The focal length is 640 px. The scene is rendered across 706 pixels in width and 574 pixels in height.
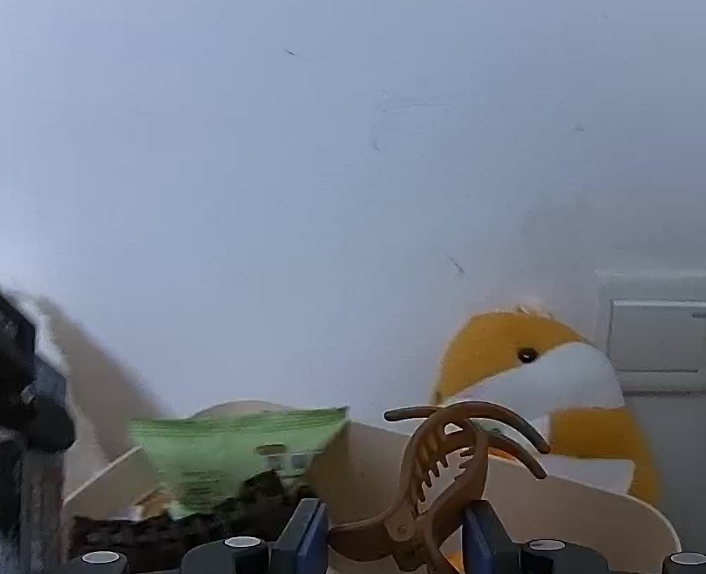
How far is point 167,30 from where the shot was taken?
0.390 m

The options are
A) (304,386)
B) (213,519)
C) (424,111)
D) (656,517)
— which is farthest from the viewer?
(304,386)

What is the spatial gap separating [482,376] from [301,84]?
8.21 inches

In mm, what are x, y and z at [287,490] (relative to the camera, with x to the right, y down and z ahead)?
(-35, 105, 325)

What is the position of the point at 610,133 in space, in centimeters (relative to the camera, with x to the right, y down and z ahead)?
(15.7, -9.8, 37.3)

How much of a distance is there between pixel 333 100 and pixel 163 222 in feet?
0.473

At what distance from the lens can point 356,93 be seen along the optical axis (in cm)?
39.0

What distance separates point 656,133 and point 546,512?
240mm

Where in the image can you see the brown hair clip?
[445,480]

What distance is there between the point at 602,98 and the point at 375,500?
27.8 cm

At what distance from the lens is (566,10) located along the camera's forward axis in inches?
13.87

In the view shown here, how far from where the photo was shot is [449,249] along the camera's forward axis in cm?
41.5

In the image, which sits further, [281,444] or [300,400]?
[300,400]

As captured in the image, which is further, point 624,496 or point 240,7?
point 240,7

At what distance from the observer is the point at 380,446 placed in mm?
354

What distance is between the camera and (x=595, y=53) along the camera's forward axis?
0.358 m

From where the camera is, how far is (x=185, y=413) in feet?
1.615

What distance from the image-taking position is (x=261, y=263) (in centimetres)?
43.8
